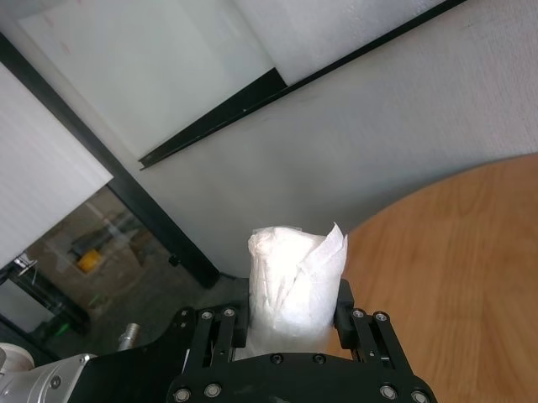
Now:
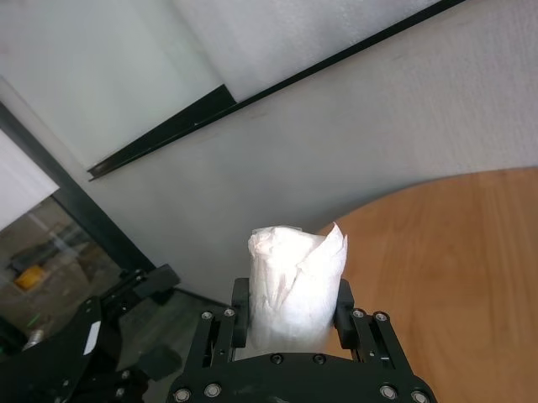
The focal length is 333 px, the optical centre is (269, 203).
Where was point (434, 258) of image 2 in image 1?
[507, 242]
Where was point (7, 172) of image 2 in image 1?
[68, 163]
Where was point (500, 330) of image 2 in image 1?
out of view
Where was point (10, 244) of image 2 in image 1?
[71, 230]
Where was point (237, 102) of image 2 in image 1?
[288, 85]
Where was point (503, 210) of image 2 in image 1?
out of view
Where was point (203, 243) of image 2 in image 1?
[249, 230]
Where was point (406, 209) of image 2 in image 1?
[472, 191]
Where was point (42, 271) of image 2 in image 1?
[99, 255]
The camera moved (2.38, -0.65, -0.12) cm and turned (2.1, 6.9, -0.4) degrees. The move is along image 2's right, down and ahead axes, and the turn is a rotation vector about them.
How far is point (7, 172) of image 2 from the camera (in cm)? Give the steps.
In image 1: (68, 163)
Lens distortion: small
Without the rotation = (68, 163) rotated by (-2.1, -6.9, 0.4) degrees = (10, 171)
Parallax in x = 10 - 7 = 3 px, too small to triangulate
Estimated depth ~ 170.8 cm
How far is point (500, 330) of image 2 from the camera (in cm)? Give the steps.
In image 1: out of view, so can't triangulate
Estimated depth ~ 30.3 cm
